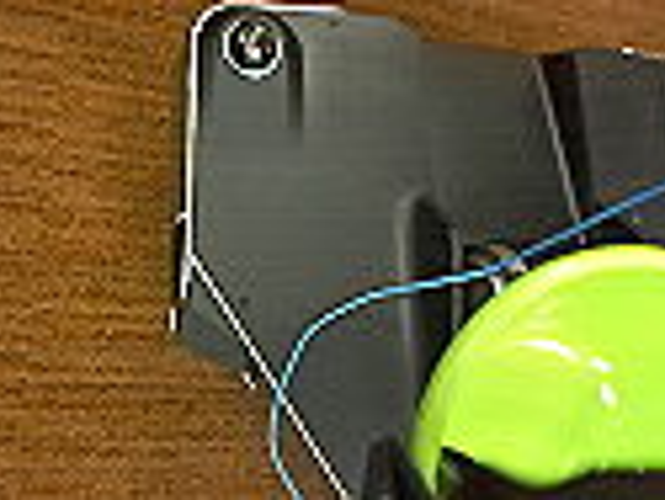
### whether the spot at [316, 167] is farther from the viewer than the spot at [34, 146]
no

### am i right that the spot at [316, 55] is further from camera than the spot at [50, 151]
no

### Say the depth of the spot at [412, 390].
around 41.4 cm

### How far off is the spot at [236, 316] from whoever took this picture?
around 39.6 cm

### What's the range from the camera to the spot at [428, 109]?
around 53.7 cm

